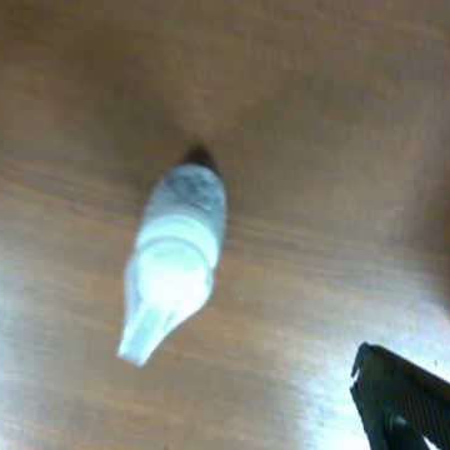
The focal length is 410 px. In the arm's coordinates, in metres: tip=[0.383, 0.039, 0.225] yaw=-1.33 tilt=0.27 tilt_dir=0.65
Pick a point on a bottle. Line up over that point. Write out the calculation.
Bottle: pixel (173, 260)
Going straight down, the gripper lands at: (182, 270)
Offset right in the picture ≈ -0.004 m
Offset up in the picture ≈ 0.003 m
Picture right, in the arm's axes = (cos(yaw), sin(yaw)) = (cos(-1.33), sin(-1.33)) = (0.238, -0.971)
Picture up, in the arm's axes = (-sin(yaw), cos(yaw)) = (0.971, 0.238)
Move = offset right × picture right + offset up × picture up = -0.004 × (0.238, -0.971) + 0.003 × (0.971, 0.238) = (0.002, 0.005) m
New position = tip + move = (0.383, 0.039) + (0.002, 0.005) = (0.385, 0.044) m
Distance to move = √(0.002² + 0.005²) = 0.005 m
Lined up before the move (within 0.02 m)? 0.005 < 0.02, so yes
